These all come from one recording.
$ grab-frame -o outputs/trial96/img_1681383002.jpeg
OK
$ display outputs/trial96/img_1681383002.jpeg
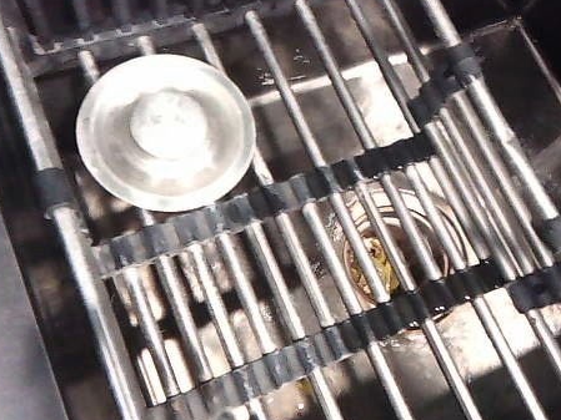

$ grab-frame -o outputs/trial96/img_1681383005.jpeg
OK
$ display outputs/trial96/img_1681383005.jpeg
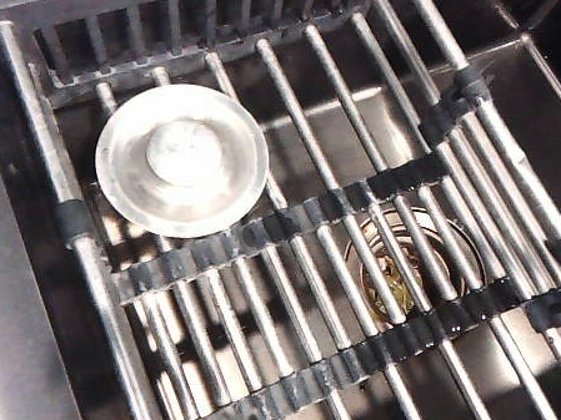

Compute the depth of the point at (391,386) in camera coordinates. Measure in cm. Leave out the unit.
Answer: 28.0
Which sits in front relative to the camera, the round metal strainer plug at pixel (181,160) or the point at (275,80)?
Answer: round metal strainer plug at pixel (181,160)
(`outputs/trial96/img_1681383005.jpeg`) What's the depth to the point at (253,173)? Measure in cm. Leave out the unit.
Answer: 29.4
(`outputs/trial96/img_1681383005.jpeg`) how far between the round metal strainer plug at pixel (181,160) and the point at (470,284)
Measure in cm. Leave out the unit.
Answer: 16.5
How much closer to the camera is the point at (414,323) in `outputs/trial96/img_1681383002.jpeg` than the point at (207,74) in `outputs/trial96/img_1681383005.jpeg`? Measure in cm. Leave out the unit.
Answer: 4.8
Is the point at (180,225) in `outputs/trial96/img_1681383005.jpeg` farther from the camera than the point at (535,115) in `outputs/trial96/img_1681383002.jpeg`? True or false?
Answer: False.
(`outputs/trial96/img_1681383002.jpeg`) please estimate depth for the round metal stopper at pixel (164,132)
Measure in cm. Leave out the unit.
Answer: 27.9
